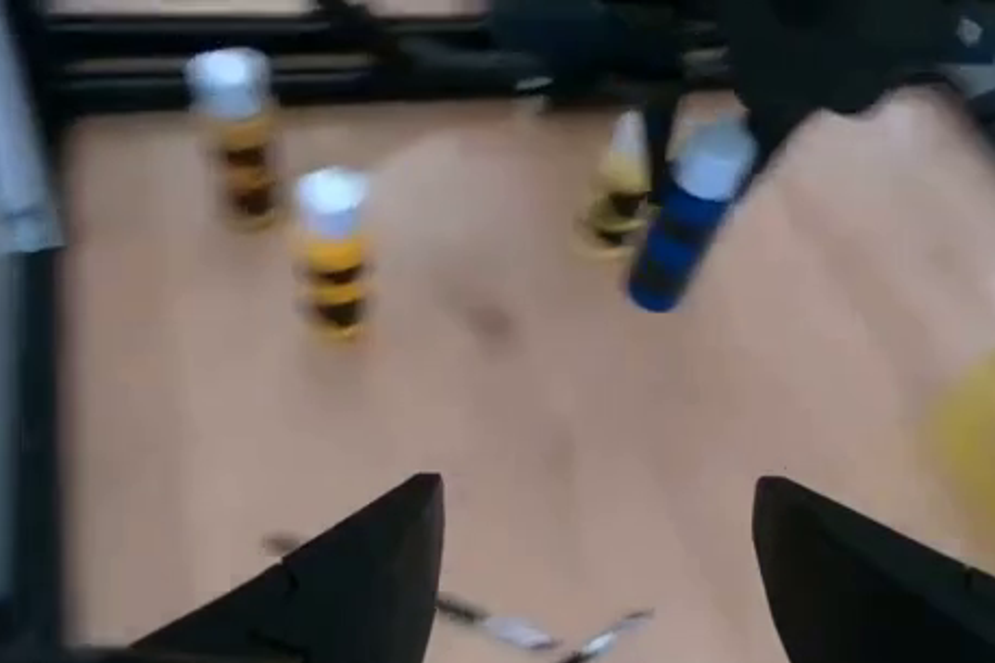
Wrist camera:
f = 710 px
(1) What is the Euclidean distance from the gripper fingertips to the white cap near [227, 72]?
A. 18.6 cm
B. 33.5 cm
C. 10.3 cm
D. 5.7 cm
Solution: B
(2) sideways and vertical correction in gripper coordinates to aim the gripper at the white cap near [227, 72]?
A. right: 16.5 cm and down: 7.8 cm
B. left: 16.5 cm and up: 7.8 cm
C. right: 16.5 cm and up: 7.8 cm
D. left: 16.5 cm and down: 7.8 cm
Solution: B
